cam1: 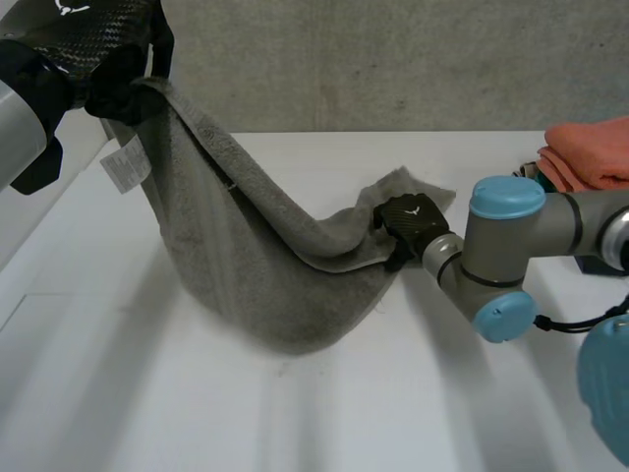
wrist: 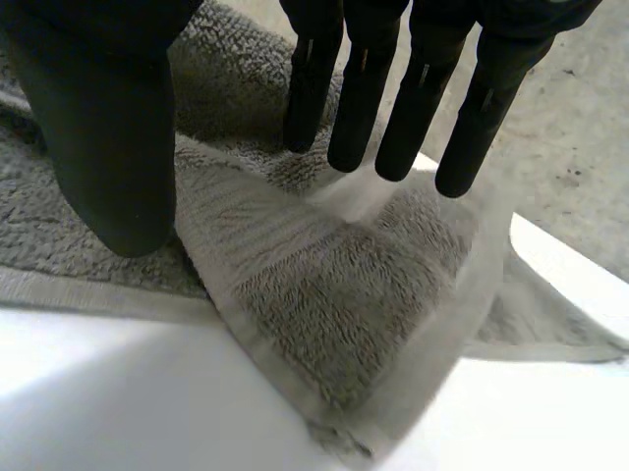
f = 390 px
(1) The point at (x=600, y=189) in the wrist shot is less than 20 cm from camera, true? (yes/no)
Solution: no
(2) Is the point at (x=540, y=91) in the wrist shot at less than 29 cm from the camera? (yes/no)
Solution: no
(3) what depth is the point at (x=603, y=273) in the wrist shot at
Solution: 42.9 cm
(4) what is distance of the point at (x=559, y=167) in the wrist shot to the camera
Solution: 46.4 cm
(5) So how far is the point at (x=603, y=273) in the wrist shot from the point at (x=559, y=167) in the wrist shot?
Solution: 13.2 cm
